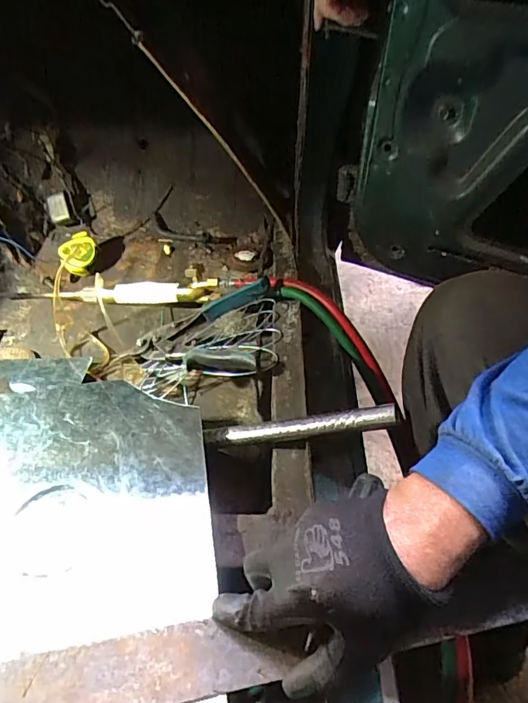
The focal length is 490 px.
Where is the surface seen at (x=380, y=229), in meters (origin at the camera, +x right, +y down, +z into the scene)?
(0.151, -0.158, 0.634)

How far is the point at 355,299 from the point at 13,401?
0.836m

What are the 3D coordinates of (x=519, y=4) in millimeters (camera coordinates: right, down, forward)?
(229, -312, 441)

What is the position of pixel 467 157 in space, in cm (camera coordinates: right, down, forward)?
(22.1, -21.2, 53.3)

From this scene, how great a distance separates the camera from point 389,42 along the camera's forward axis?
0.480 meters

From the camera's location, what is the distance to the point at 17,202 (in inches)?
34.63

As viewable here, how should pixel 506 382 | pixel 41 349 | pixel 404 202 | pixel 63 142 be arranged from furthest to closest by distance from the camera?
pixel 63 142 → pixel 41 349 → pixel 404 202 → pixel 506 382

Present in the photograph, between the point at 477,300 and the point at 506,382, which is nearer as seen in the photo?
the point at 506,382

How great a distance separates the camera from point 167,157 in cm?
96.6

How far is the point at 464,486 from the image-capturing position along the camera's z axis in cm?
31.9

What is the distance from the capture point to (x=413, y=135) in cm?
54.4

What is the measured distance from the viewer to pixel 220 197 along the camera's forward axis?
35.64 inches

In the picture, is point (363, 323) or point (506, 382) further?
point (363, 323)

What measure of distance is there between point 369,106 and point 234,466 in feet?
1.450

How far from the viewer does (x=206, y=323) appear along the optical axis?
667 mm

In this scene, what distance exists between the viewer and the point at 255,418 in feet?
2.029

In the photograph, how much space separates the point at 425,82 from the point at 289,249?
12.06 inches

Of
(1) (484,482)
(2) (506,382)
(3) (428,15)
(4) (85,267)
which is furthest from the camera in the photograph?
(4) (85,267)

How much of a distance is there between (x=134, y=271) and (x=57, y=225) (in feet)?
0.670

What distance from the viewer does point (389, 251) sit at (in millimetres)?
649

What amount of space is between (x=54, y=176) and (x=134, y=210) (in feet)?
0.514

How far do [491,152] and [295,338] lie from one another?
295mm
